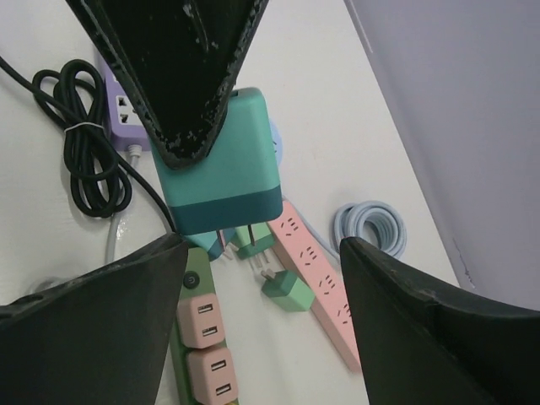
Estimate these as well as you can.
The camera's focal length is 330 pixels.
The side of the image the purple power strip near (128, 131) must move toward to reach the teal plug near (283, 287) is the right.
For the purple power strip near (128, 131) versus the teal plug near (283, 287) in the camera frame, the vertical direction is up.
